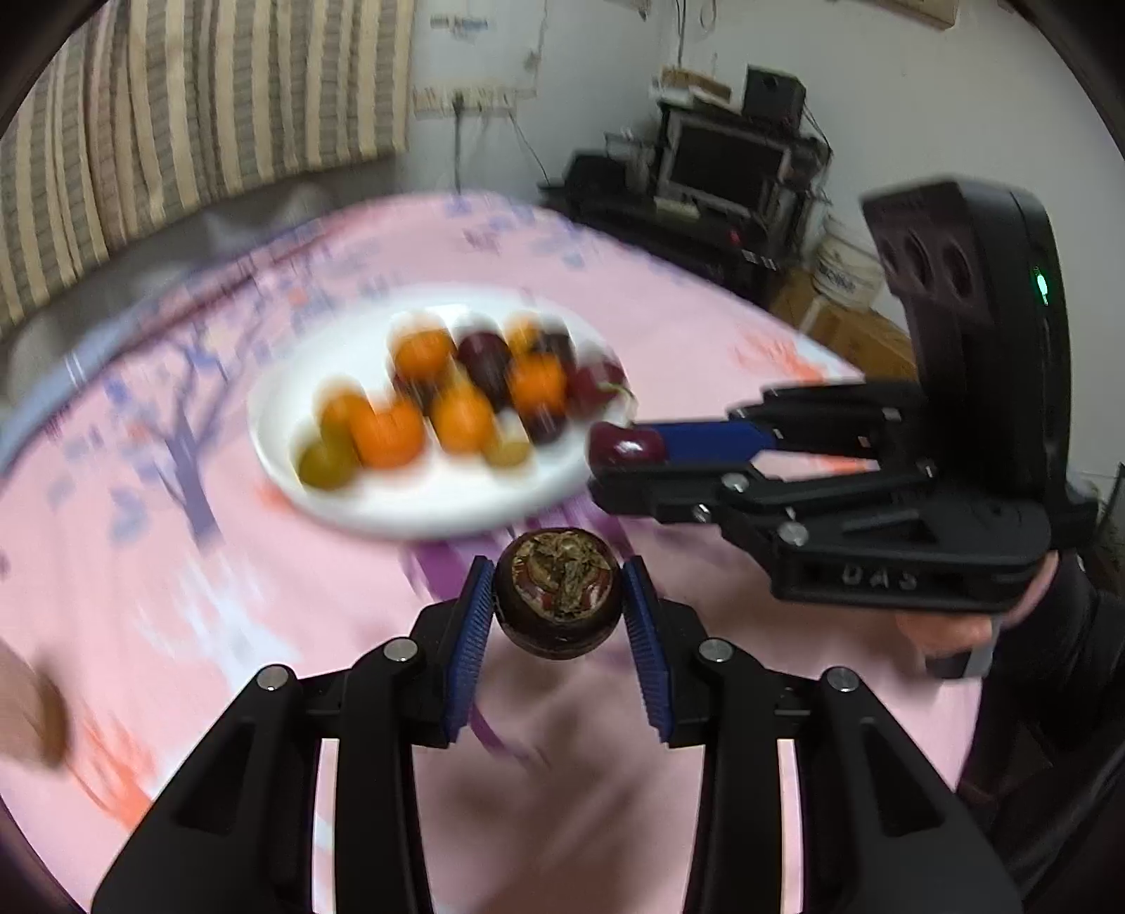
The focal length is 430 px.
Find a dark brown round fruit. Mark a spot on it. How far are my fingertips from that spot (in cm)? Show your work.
Where the fingertips would meet: at (556, 576), depth ~ 13.1 cm
Dark brown round fruit: at (556, 582), depth ~ 10.4 cm
Forward = object depth - fingertip depth = 10.4 - 13.1 = -2.7 cm
Right of the fingertips ~ 0.0 cm
Down from the fingertips ~ -0.5 cm
Total distance = sqrt(forward**2 + right**2 + down**2) = sqrt((-2.7)**2 + 0.0**2 + (-0.5)**2) = 2.7 cm
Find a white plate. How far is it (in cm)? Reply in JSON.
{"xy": [439, 496], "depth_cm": 23.8}
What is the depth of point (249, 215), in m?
0.718
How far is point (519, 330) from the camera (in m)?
0.312
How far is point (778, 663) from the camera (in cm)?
18.8
